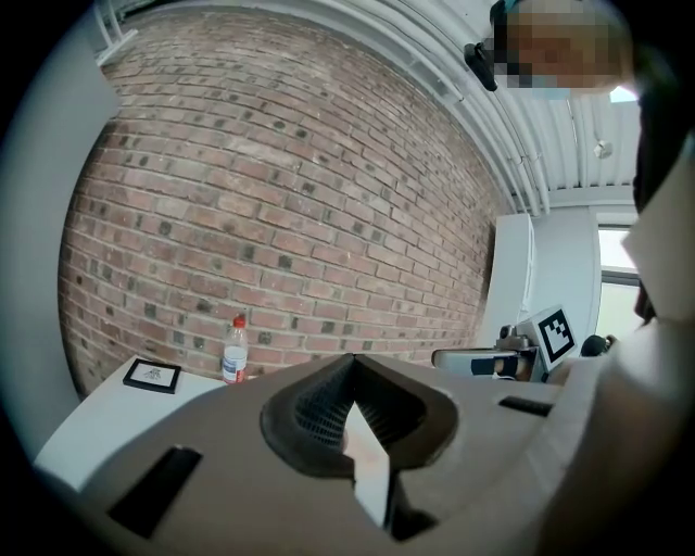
Check whether the distance from the camera to pixel (395,210) exceeds 45 inches. Format: JSON
Answer: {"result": false}
Check whether the distance from the camera to pixel (402,193) exceeds 10 inches. Format: JSON
Answer: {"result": true}
Check whether the distance from the camera to pixel (316,287) exceeds 12 inches. Format: JSON
Answer: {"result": true}
Check whether the distance from the camera to pixel (292,310) exceeds 30 inches. Format: JSON
Answer: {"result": false}
Check whether the distance from the camera to pixel (321,244) exceeds 40 inches. Format: JSON
Answer: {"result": false}
